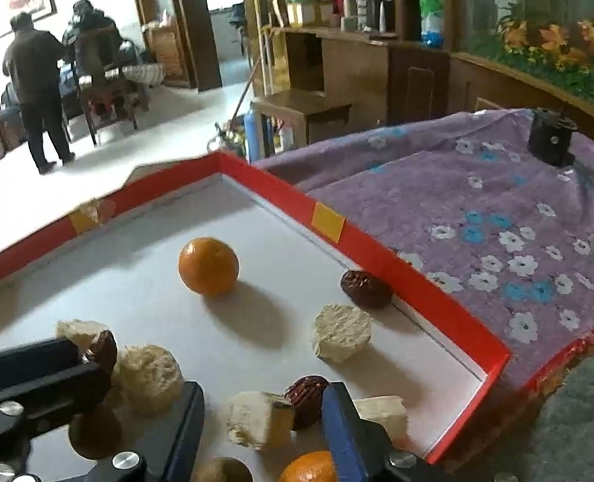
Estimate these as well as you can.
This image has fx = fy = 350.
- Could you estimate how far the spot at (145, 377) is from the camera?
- 12.9 cm.
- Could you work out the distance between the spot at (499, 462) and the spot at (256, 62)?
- 222.6 cm.
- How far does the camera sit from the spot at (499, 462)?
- 11.9 cm.
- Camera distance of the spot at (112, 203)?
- 23.1 cm.
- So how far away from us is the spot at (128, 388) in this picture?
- 12.4 cm.
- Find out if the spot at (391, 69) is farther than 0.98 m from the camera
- Yes.
